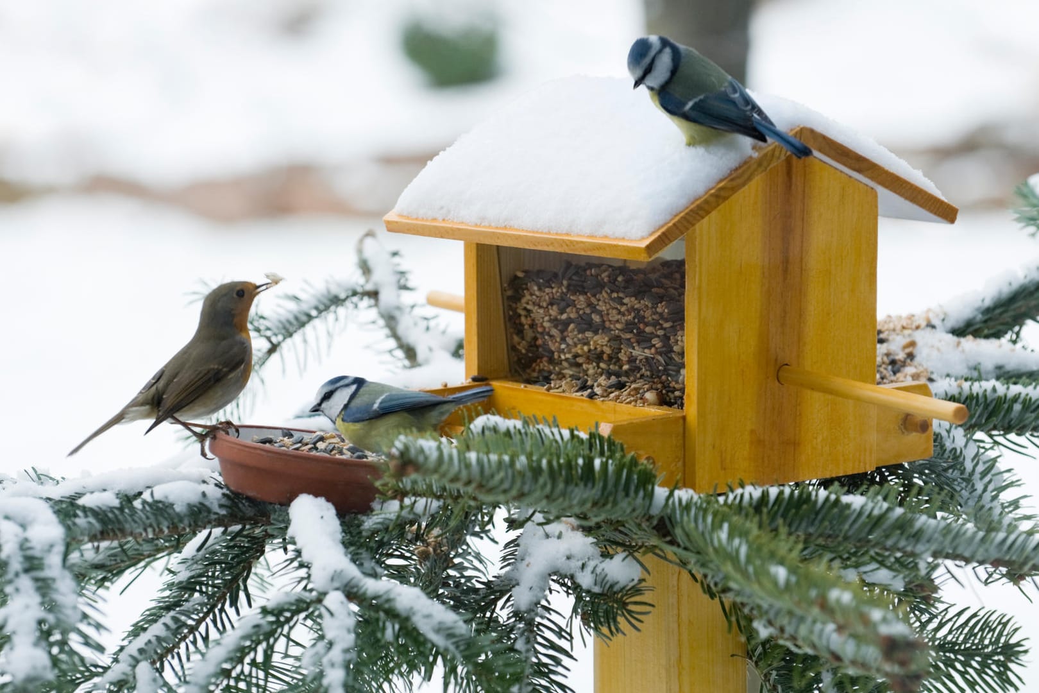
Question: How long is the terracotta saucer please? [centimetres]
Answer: The span of the terracotta saucer along its longest direction is 8 centimetres.

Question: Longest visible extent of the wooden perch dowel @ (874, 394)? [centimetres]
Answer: Judging from the image, the wooden perch dowel @ (874, 394) is about 10 centimetres long.

